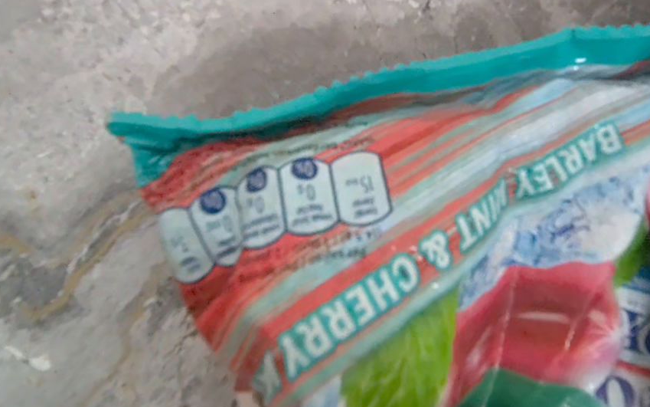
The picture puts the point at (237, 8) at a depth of 11.7cm.
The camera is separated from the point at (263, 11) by 11.7cm.
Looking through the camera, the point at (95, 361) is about 11.7cm away.
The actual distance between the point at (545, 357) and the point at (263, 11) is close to 9.0cm.
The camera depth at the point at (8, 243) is 11.7cm.
